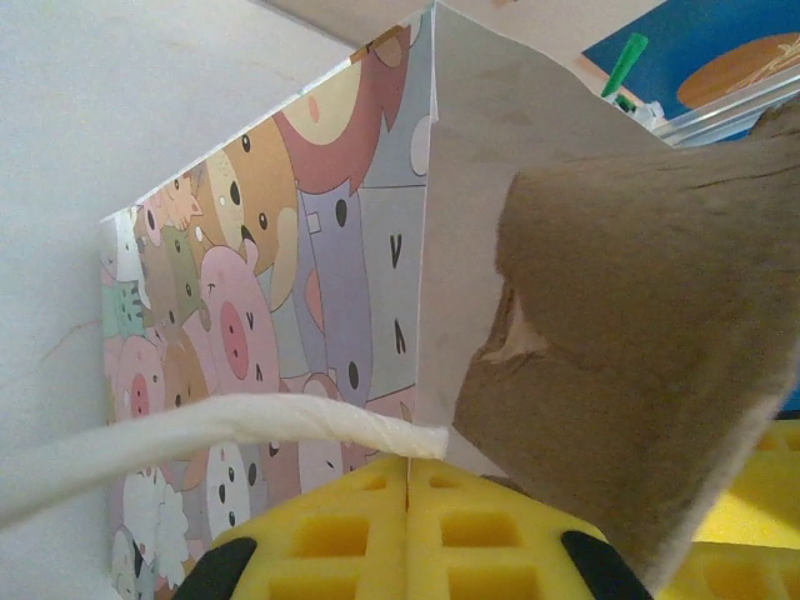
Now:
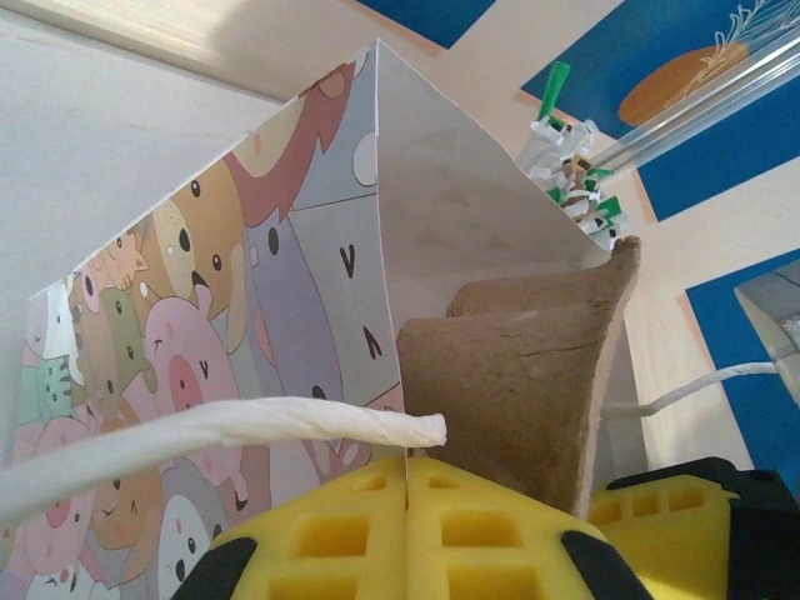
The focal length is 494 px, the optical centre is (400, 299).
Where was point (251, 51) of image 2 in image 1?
out of view
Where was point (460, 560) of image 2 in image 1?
on the gripper
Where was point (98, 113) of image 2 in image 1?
[148, 26]
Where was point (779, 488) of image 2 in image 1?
moved
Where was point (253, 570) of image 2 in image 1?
on the gripper
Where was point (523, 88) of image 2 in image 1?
[585, 53]
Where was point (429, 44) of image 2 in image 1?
out of view
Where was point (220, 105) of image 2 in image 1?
[272, 33]
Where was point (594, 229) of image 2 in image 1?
hidden
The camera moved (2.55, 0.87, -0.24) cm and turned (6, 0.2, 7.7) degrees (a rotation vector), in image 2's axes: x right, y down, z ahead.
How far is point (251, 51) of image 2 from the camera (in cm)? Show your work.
In image 1: out of view, so can't triangulate
Depth ≈ 47.5 cm
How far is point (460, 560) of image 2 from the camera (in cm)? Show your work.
In image 1: it moves with the camera, so can't triangulate
Depth ≈ 5.8 cm
